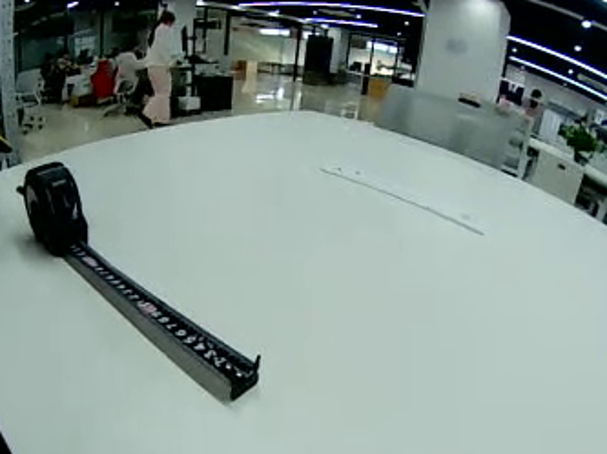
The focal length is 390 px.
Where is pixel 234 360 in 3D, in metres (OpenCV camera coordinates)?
(-0.044, 0.084, 0.231)

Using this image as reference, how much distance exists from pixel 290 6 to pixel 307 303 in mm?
7032

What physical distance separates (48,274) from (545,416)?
0.455 metres

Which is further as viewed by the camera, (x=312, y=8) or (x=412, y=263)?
(x=312, y=8)

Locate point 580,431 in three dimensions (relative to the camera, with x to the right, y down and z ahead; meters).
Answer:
(0.235, 0.147, 0.223)

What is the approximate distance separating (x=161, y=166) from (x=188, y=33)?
19.689 feet

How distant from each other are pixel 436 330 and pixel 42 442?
0.311 metres

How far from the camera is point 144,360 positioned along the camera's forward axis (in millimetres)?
234

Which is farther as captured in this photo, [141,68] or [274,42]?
[274,42]

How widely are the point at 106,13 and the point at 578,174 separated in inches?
276.02

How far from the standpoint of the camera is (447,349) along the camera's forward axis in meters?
0.294

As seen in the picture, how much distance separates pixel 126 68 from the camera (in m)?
4.602

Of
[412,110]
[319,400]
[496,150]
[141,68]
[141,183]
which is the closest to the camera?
[319,400]

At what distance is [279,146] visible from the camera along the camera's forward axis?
2.599 ft

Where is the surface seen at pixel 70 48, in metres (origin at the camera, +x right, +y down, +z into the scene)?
(-3.722, -3.270, 5.180)

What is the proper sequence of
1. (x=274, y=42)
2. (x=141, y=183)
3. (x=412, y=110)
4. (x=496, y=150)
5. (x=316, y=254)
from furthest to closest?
(x=274, y=42)
(x=412, y=110)
(x=496, y=150)
(x=141, y=183)
(x=316, y=254)

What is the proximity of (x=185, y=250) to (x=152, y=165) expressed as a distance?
30.4 cm

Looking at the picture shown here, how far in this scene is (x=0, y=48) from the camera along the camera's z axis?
784mm

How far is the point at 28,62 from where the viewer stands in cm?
480.6

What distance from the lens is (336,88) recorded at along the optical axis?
6242 millimetres

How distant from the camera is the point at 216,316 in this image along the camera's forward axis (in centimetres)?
28.8

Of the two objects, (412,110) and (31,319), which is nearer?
(31,319)

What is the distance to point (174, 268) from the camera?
1.111 feet
